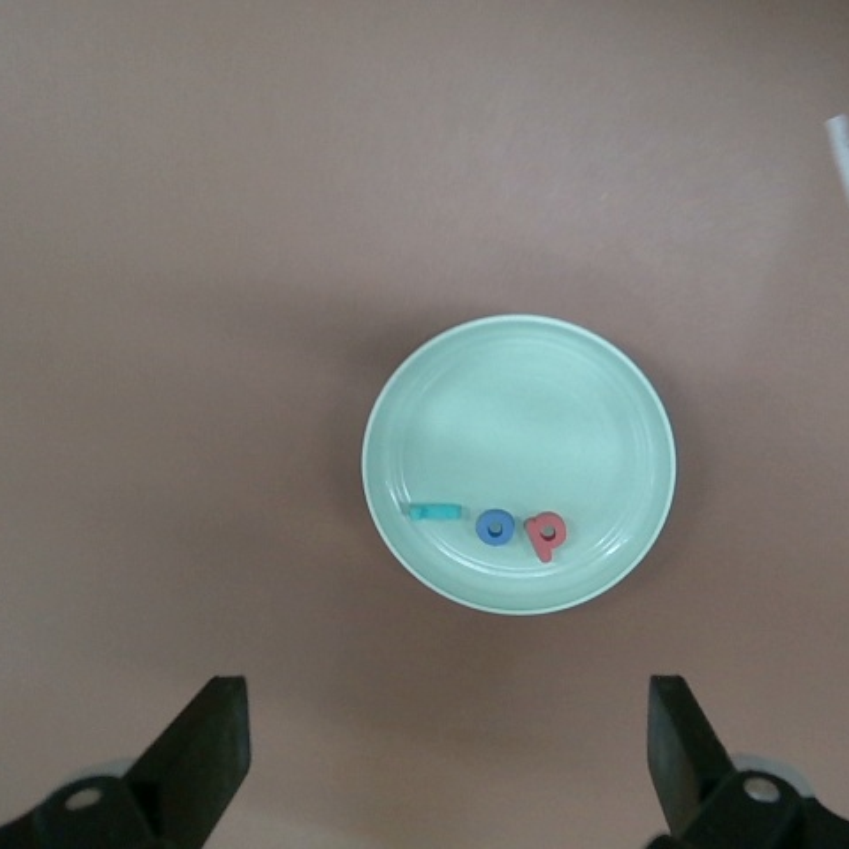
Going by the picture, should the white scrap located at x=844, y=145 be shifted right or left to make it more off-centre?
right
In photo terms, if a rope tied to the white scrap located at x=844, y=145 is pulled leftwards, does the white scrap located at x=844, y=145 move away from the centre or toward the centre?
toward the centre
